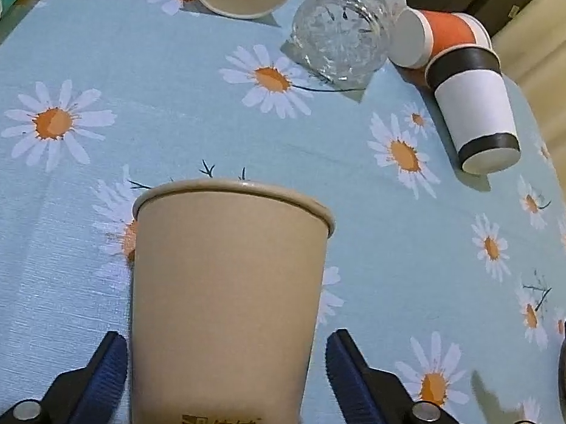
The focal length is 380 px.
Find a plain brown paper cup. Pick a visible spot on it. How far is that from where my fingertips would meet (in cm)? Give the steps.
Where the fingertips would meet: at (228, 340), depth ≈ 13.1 cm
Plain brown paper cup: at (228, 265), depth ≈ 9.6 cm
Forward = object depth - fingertip depth = 9.6 - 13.1 = -3.5 cm
Right of the fingertips ≈ 0.0 cm
Down from the fingertips ≈ -2.9 cm
Straight-line distance = √(forward² + right² + down²) = √((-3.5)² + 0.0² + (-2.9)²) = 4.5 cm
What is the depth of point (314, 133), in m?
0.214
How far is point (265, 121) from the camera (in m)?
0.205
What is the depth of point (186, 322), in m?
0.095
